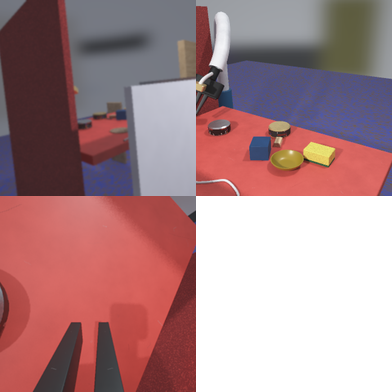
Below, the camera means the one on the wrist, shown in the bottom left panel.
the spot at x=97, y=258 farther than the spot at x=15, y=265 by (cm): 4
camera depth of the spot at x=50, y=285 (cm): 17
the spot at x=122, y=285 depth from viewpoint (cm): 20
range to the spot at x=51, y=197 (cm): 18
